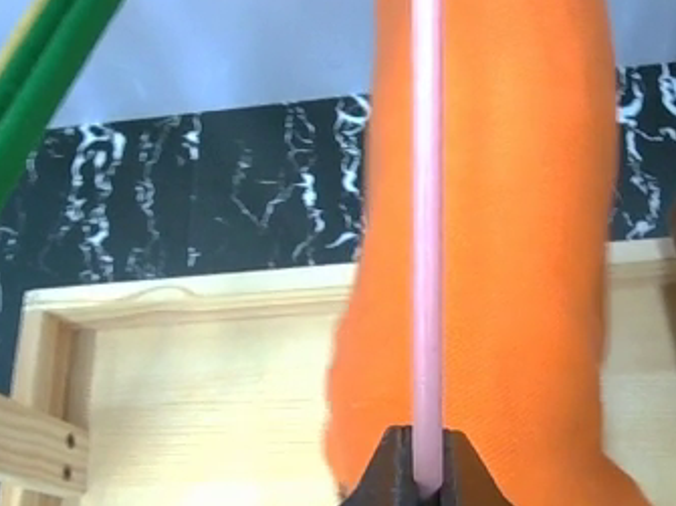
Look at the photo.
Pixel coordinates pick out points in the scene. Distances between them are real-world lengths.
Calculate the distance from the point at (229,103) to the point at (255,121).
28 millimetres
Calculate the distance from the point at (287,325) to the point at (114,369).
132 millimetres
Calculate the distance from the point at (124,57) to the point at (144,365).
233 millimetres
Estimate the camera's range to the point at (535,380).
213 millimetres
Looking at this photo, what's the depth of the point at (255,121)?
676 millimetres
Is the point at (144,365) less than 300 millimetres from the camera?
nope
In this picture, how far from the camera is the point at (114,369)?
595 millimetres
